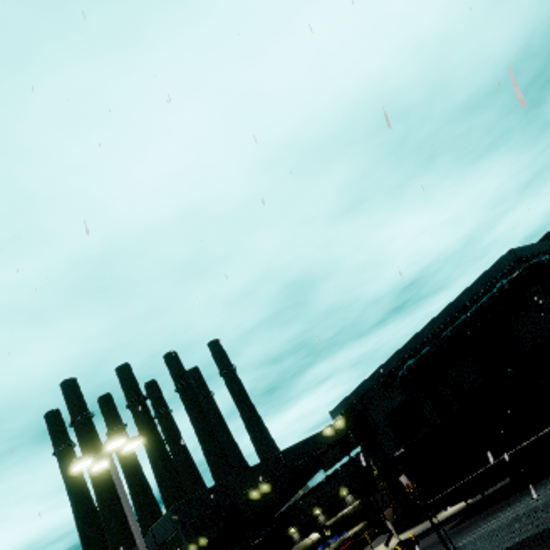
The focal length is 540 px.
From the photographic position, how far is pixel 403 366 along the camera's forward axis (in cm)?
4116

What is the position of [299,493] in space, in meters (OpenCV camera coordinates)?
(3.94, 27.52, 72.28)

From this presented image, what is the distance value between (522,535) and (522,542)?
0.91 m

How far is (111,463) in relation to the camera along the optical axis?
20889mm

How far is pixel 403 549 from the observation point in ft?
52.6

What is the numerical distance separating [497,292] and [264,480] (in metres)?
54.7

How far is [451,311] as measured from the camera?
35.9 metres

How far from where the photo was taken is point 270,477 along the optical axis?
78575 mm

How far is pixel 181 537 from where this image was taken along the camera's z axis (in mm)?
69691

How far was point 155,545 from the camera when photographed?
75268 millimetres

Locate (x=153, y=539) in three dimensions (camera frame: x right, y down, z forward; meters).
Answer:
(-14.49, 33.09, 75.41)

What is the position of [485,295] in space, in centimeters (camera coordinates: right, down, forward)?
(1443, 132, 3493)

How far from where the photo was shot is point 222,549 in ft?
230

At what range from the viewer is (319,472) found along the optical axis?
7735 centimetres
